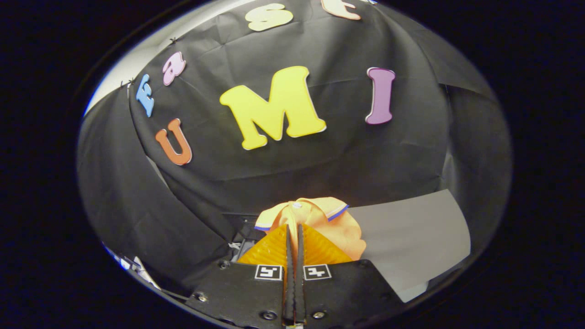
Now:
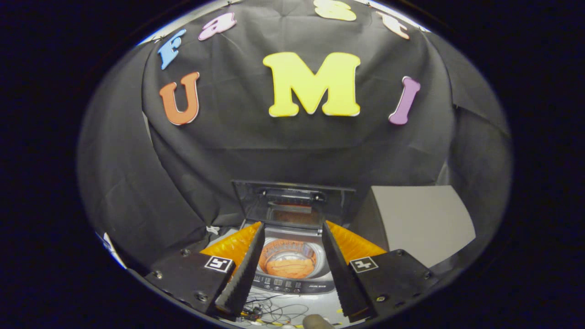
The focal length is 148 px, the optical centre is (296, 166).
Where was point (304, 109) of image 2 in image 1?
[271, 137]
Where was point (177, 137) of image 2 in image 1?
[183, 175]
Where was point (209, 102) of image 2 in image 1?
[197, 144]
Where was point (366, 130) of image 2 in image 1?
[344, 140]
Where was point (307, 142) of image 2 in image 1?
[287, 165]
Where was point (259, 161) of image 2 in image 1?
[253, 187]
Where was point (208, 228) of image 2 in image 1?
[230, 245]
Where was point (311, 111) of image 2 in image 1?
[278, 138]
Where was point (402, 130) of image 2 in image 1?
[389, 128]
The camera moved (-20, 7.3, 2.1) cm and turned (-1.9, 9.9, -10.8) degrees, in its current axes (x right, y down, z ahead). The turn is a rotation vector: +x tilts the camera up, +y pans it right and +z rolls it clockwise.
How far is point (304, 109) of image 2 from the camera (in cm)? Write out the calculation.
Match in image 1: (271, 137)
Lens distortion: too large to triangulate
Depth ≈ 53.6 cm
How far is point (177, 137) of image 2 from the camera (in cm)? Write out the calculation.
Match in image 1: (183, 175)
Lens distortion: too large to triangulate
Depth ≈ 60.7 cm
